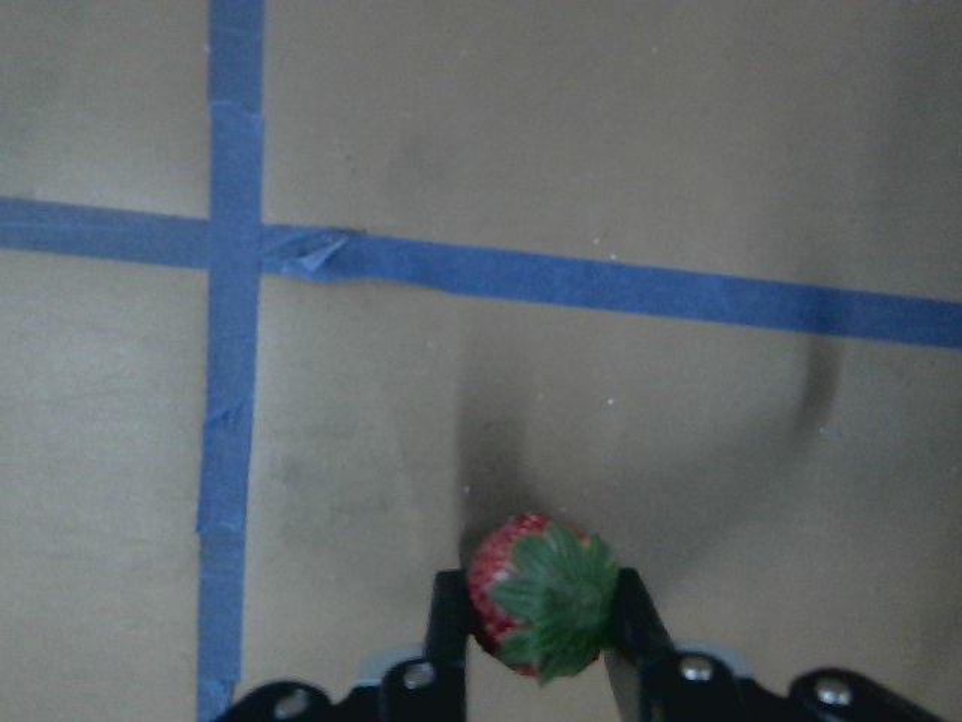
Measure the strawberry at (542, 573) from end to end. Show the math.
True span: about 3.2 cm
Edges: (532, 675), (548, 518)
Span in pixels = sqrt((548 - 532)^2 + (675 - 518)^2) = 158 px
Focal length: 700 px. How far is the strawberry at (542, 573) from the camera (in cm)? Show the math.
Depth = focal length * true span / span in pixels = 700 * 3.2 / 158 = 14.2 cm
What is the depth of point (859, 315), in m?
0.148
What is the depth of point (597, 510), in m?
0.158
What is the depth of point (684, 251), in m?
0.143
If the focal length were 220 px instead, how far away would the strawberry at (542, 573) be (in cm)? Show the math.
Depth = focal length * true span / span in pixels = 220 * 3.2 / 158 = 4.5 cm
